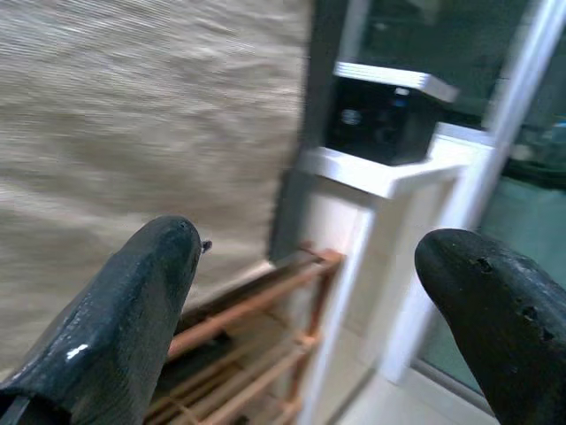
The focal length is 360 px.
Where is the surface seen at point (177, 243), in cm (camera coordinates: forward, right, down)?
(8.5, -2.5, 0.9)

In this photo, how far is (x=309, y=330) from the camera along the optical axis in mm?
666

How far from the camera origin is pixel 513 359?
67 millimetres

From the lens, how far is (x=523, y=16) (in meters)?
0.821

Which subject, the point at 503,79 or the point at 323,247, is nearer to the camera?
the point at 323,247

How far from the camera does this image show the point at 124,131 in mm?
249

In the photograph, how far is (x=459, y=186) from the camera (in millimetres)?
900

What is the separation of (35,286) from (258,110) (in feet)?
0.755

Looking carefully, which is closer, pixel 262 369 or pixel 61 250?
pixel 61 250

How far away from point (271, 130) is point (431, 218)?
720 mm

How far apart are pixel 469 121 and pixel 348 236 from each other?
1.751ft

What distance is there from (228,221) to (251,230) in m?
0.045

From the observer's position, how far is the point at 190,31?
0.864ft

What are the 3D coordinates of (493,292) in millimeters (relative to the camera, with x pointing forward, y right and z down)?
(71, 42, 17)

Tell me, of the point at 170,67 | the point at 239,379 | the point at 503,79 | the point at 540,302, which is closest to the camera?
the point at 540,302

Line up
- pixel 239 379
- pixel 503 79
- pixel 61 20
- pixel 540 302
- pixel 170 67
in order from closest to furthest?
1. pixel 540 302
2. pixel 61 20
3. pixel 170 67
4. pixel 239 379
5. pixel 503 79

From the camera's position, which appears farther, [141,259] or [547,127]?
[547,127]

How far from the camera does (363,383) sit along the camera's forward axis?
1.047m

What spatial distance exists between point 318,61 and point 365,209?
10.91 inches

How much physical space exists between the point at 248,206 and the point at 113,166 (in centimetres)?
16.1

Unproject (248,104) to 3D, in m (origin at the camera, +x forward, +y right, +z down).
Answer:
(0.331, -0.031, -0.094)

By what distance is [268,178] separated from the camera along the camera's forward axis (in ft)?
1.308

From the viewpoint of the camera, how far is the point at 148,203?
28.5cm
